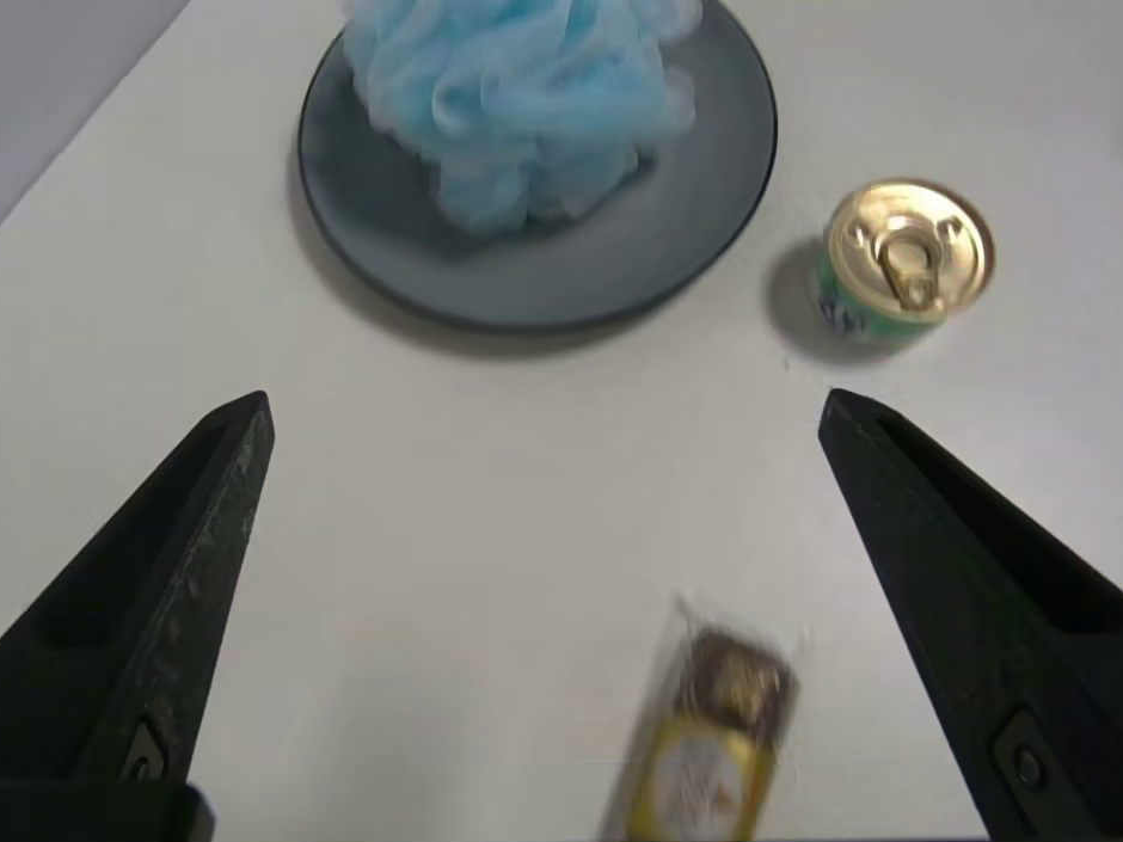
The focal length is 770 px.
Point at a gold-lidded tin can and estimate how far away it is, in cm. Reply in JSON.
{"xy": [904, 260], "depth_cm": 31.4}
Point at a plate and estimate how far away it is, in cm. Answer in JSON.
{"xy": [565, 276], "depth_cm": 35.5}
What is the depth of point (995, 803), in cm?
8.3
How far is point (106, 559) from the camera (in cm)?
8.5
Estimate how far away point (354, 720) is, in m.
0.307
